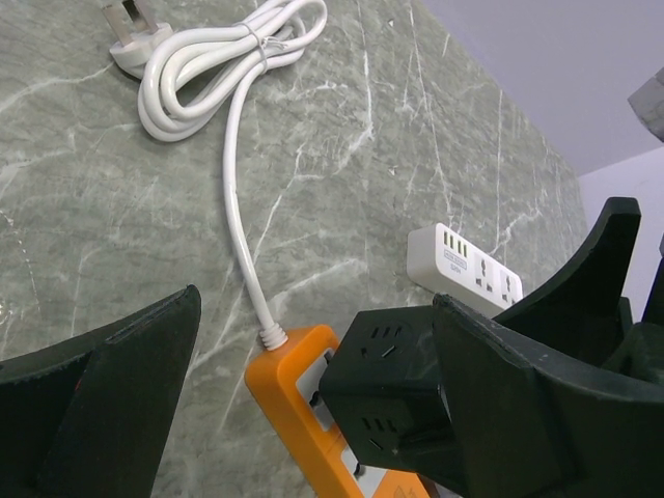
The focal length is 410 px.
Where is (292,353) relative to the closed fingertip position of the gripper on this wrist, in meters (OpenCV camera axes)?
(-0.015, 0.037, 0.071)

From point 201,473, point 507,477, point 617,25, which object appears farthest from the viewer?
point 617,25

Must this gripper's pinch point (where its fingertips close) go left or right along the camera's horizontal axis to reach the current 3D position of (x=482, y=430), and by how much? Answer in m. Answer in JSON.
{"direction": "right", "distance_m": 0.044}

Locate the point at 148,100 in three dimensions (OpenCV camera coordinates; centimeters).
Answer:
(-9.0, -7.5, 19.9)

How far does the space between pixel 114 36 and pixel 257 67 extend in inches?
3.36

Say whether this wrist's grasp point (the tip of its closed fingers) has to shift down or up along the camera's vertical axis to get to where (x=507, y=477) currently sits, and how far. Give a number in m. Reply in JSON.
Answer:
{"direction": "down", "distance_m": 0.031}

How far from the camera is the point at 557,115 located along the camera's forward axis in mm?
711

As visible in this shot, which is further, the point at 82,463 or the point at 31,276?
the point at 31,276

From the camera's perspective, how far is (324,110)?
33.6cm

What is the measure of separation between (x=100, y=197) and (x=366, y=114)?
0.25m

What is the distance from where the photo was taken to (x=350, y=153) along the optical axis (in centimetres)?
34.5

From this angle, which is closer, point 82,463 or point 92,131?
point 82,463

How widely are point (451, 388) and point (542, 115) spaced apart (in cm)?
73.7

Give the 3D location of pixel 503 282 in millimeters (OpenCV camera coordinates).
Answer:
(176, 32, 412)

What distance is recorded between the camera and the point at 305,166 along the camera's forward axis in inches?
11.99

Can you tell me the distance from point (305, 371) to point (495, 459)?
0.457 feet

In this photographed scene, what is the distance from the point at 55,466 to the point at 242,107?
247 millimetres

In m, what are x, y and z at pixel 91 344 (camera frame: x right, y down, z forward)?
(-0.054, 0.021, 0.091)

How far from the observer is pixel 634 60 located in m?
0.60

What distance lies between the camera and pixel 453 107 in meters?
0.51

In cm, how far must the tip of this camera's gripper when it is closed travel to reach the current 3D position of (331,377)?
5.7

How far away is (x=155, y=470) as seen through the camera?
114 millimetres

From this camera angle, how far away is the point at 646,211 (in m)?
0.76

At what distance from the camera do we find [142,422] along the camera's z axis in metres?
0.11

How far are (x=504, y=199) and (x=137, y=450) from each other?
0.54 m

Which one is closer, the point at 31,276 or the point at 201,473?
the point at 31,276

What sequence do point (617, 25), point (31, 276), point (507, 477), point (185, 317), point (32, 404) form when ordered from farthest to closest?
point (617, 25) → point (31, 276) → point (185, 317) → point (507, 477) → point (32, 404)
